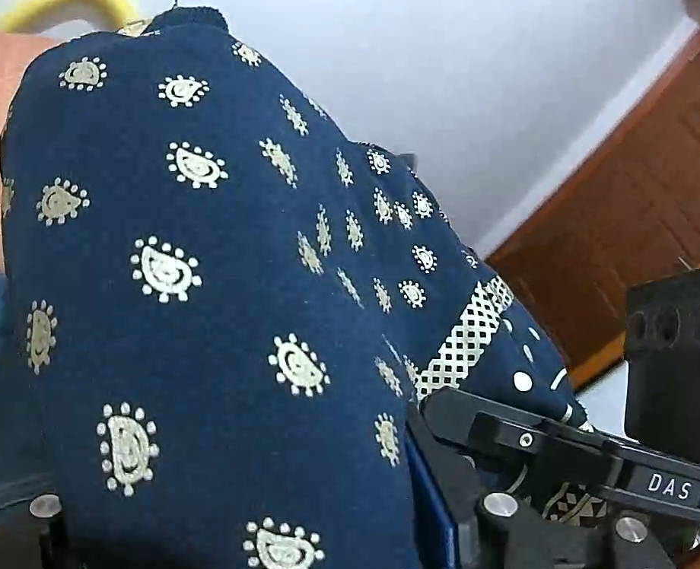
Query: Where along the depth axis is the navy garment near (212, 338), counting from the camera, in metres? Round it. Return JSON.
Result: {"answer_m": 0.08}
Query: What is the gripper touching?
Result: Dark blue patterned fabric
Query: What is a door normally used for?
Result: It is used to open or close the way into a room or space.
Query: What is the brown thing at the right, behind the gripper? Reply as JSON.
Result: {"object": "wooden door"}
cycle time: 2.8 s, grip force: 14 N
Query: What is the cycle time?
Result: The cycle time is 2.8 s.
